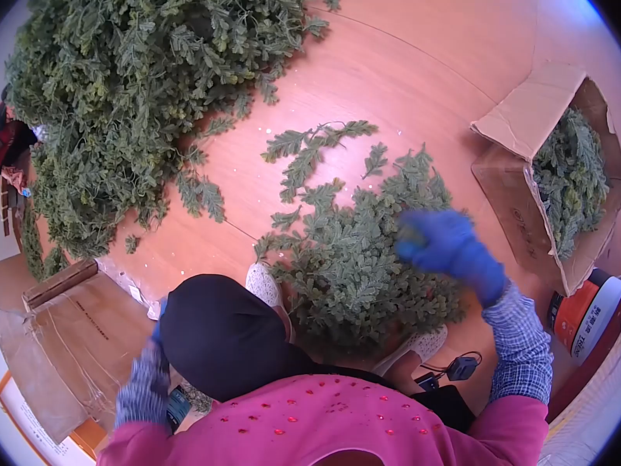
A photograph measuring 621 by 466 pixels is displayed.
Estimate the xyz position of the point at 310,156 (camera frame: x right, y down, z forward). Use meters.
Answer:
(0.000, -0.153, 0.461)

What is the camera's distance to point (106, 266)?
772mm

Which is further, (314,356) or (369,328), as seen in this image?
(314,356)

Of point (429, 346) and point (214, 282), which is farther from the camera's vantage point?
point (429, 346)

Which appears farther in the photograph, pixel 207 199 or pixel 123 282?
pixel 123 282

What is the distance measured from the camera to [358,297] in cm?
39.2

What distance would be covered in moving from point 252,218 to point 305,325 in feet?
0.947

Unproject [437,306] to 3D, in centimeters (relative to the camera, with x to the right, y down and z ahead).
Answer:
(28.9, 16.6, 46.9)

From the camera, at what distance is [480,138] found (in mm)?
417

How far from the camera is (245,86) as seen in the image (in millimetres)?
463

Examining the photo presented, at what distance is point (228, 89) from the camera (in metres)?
0.451

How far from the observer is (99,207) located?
1.677 ft

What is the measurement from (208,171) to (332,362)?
1.972 ft

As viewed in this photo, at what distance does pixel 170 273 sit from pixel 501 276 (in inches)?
32.27

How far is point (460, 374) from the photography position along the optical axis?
52.0cm

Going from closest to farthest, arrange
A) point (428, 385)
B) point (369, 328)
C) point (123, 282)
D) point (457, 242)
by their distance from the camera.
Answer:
point (457, 242) → point (369, 328) → point (428, 385) → point (123, 282)

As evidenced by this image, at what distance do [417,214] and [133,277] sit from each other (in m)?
0.942

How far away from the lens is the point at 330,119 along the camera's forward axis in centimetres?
47.5

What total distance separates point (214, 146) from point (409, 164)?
0.457 meters

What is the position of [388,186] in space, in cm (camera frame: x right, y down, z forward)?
(14.7, -8.6, 42.7)

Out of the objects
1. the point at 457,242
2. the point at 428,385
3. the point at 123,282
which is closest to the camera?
the point at 457,242

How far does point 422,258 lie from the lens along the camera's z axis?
292mm

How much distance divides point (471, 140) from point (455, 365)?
61.3 cm
